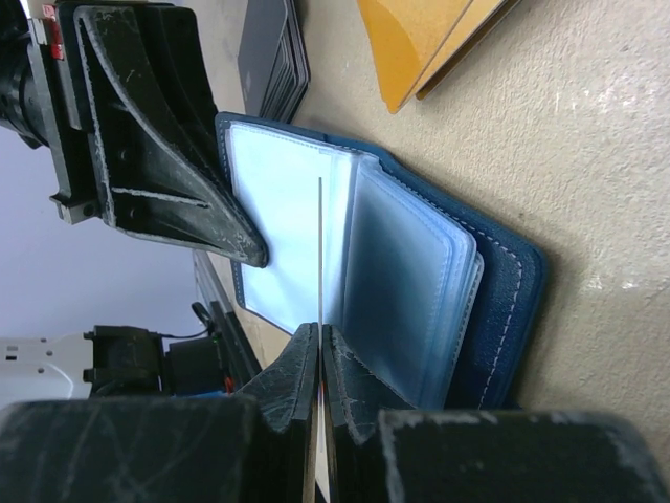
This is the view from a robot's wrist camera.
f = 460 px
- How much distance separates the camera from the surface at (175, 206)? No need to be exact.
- 21 cm
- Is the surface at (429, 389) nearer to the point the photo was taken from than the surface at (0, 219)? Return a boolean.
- true
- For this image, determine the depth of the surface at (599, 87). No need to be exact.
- 8 cm
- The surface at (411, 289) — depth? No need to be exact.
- 12 cm
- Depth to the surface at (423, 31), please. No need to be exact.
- 11 cm
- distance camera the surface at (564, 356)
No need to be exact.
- 9 cm
